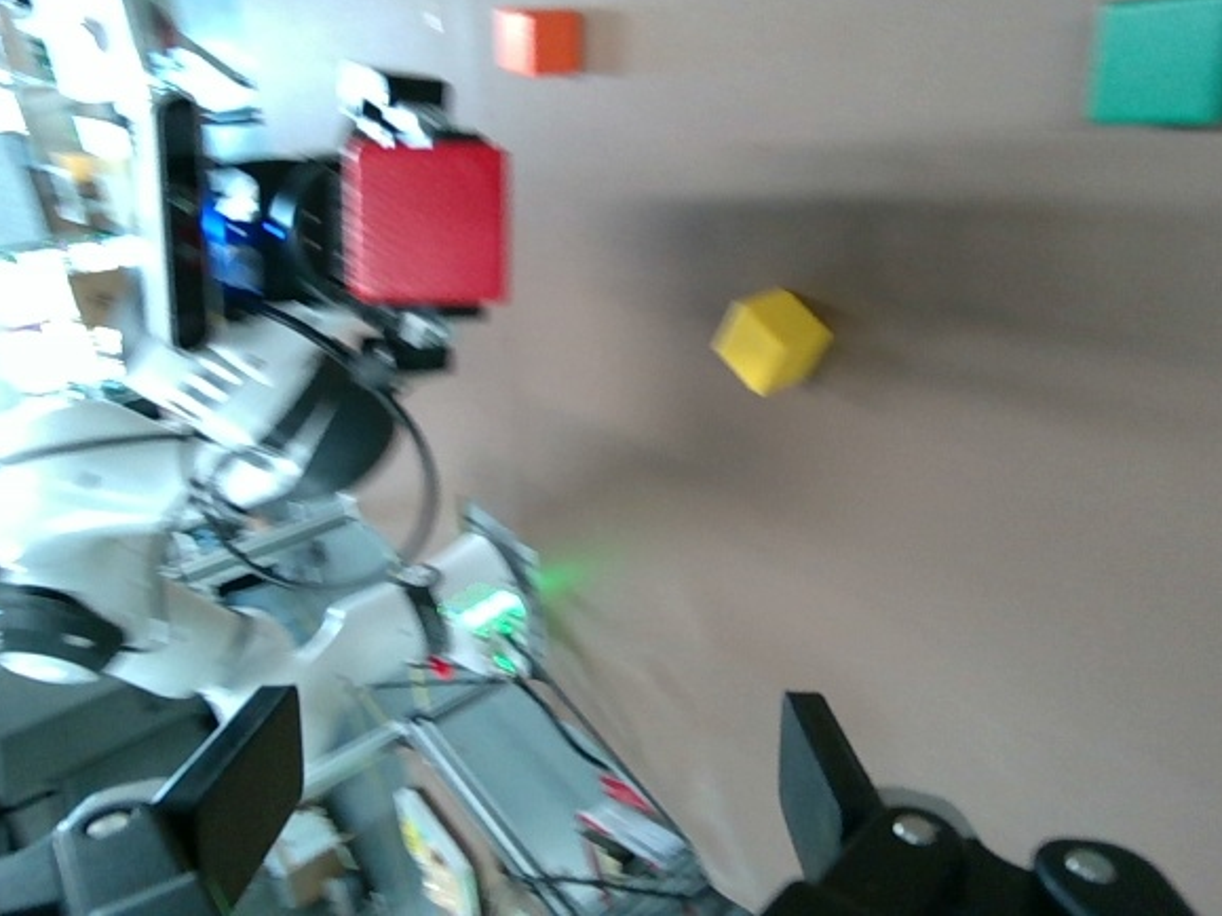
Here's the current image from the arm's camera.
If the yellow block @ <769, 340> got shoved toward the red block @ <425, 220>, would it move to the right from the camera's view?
no
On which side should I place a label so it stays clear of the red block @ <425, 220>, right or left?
right
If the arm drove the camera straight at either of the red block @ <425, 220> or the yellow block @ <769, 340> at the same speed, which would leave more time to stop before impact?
the yellow block
